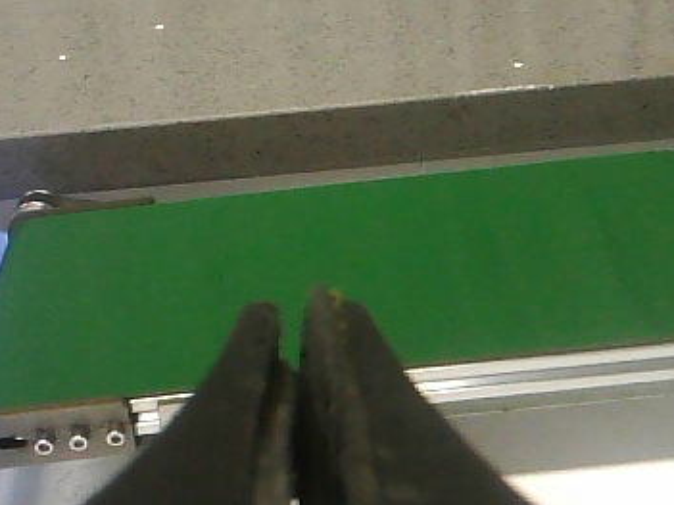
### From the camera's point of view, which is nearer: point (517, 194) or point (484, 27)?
point (517, 194)

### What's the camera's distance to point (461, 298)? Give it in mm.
approx. 424 millimetres

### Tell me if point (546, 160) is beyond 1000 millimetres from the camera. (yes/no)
no

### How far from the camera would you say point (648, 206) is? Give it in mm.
approx. 473 millimetres

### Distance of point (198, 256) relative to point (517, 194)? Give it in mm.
approx. 165 millimetres

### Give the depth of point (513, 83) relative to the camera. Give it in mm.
approx. 542 millimetres

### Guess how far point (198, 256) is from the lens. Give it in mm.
approx. 462 millimetres

